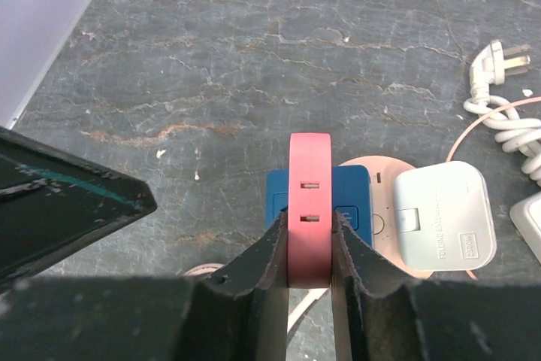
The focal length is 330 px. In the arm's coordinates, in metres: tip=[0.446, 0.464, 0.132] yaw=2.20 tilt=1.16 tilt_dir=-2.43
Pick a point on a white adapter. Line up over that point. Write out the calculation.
White adapter: pixel (440, 192)
Spot straight below the gripper: (310, 218)
Gap right in the image ≈ 0.069 m
Gap up in the image ≈ 0.022 m
Image right, in the arm's axes = (cos(yaw), sin(yaw)) = (cos(2.20), sin(2.20)) = (-0.589, 0.808)
Image up, in the arm's axes = (-sin(yaw), cos(yaw)) = (-0.808, -0.589)
Move = gap right · image right + gap up · image up = 0.069 · (-0.589, 0.808) + 0.022 · (-0.808, -0.589) = (-0.058, 0.043) m
Target = tip + move = (0.446, 0.464) + (-0.058, 0.043) = (0.388, 0.507) m
Length of the move = √((-0.058)² + 0.043²) = 0.072 m
Lined up before the move (within 0.02 m)? 0.072 ≥ 0.02, so no
